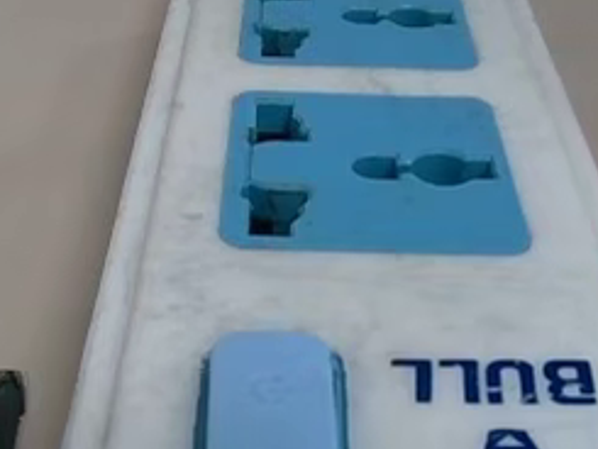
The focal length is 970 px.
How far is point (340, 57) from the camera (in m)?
0.13
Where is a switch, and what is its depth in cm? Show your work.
Position in the image: (274, 403)
Endpoints: (203, 424), (340, 424)
Size in the image = 340 - 203 = 137 px
Real size ~ 1.1 cm
Depth = focal length * real size / size in the image = 970 * 1.1 / 137 = 7.8 cm
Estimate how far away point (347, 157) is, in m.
0.11
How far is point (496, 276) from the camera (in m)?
0.10
